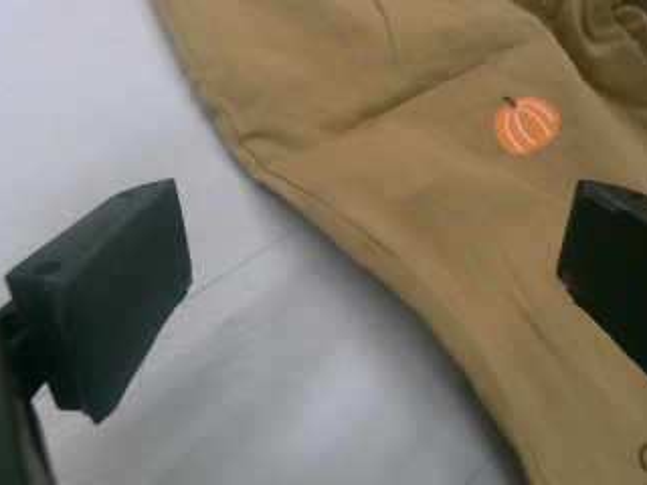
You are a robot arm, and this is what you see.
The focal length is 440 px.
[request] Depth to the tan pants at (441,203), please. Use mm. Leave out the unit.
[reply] 159
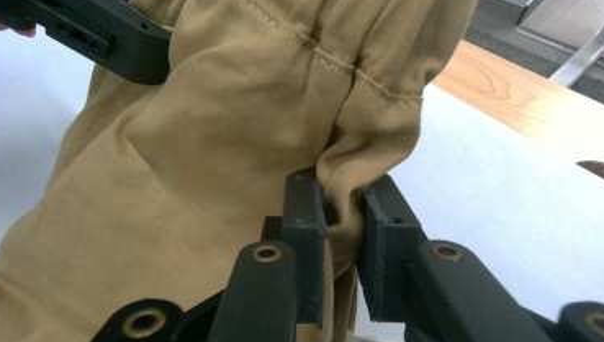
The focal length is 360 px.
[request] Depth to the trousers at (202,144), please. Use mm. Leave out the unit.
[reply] 104
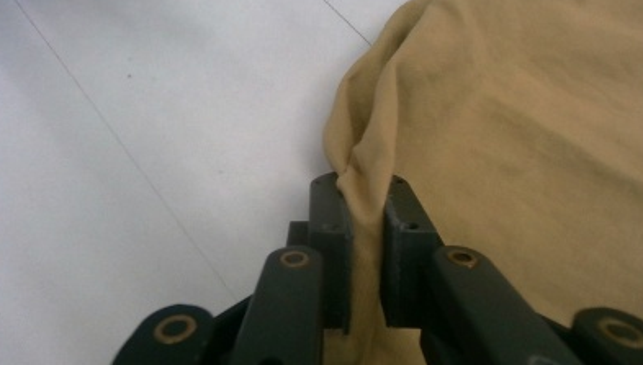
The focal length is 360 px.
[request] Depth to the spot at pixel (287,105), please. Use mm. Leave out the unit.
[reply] 128
